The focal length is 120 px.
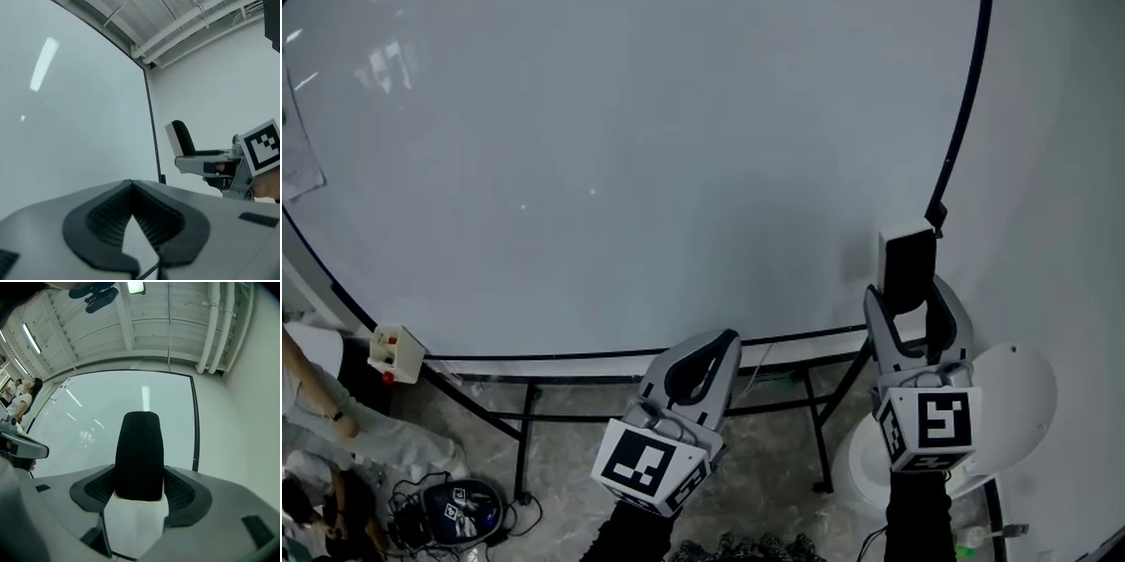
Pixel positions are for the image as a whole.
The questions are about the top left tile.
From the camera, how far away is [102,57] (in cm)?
36.4

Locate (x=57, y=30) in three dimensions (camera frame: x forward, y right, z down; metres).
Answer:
(0.223, -0.246, -0.324)

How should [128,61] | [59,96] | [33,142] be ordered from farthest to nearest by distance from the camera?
[128,61] → [59,96] → [33,142]

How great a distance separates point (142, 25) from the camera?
1.19 m

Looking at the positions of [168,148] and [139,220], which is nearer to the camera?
[139,220]

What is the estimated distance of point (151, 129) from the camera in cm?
50.4

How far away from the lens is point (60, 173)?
7.71 inches

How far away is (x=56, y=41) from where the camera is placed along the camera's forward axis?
0.22 m

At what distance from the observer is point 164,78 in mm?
1581

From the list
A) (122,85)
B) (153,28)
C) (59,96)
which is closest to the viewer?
(59,96)

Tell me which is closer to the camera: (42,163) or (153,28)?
(42,163)

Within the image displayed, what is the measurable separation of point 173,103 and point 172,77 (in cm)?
40.0

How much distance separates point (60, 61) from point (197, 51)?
5.802ft

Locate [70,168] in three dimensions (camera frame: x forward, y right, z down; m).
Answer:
(0.214, -0.135, 0.059)

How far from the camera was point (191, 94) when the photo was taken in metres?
1.31

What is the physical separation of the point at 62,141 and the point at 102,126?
111 mm

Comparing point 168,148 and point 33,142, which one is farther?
point 168,148

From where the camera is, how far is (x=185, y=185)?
1.15m

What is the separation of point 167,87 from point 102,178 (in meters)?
1.56

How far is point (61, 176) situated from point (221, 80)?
1555 millimetres

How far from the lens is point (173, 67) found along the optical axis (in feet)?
4.98

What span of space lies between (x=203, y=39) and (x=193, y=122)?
4.004 feet

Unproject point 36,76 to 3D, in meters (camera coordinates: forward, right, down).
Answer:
(0.180, -0.218, -0.129)
